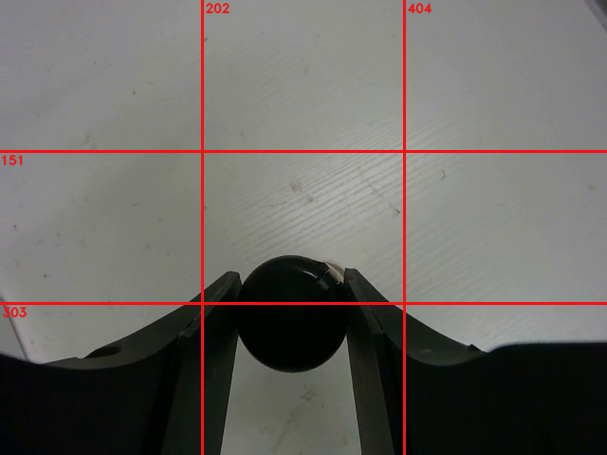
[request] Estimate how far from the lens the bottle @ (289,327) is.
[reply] About 12.5 centimetres
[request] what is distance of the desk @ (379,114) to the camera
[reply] About 24.4 centimetres
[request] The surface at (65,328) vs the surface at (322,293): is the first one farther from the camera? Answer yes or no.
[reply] Yes
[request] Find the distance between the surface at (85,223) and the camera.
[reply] About 24.8 centimetres
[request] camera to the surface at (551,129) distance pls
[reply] About 23.7 centimetres
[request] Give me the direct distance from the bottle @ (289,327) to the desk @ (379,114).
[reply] About 17.0 centimetres
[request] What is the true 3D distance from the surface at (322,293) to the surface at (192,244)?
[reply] About 14.2 centimetres
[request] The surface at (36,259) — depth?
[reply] About 24.7 centimetres
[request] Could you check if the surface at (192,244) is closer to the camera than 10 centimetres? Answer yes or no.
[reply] No
